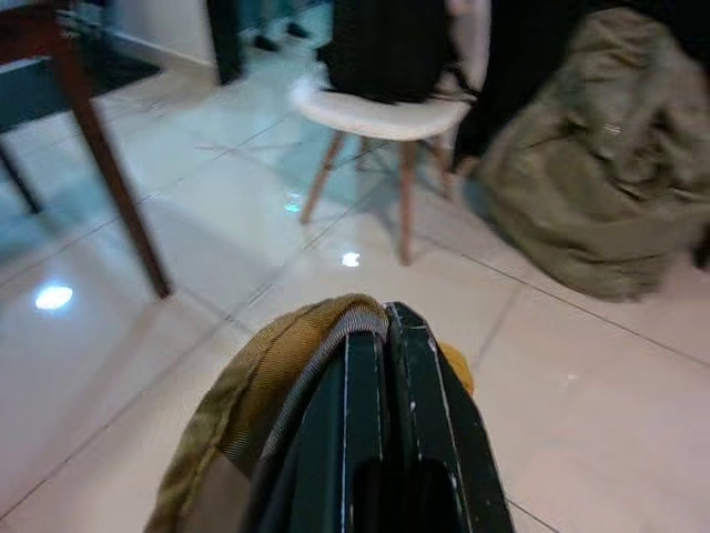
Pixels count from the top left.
[INFO] the spot at pixel 685,108 range from camera: 99 cm
[INFO] measured depth of the spot at pixel 60,443: 88 cm
[INFO] the spot at pixel 428,418 or the spot at pixel 703,366 farther away: the spot at pixel 703,366
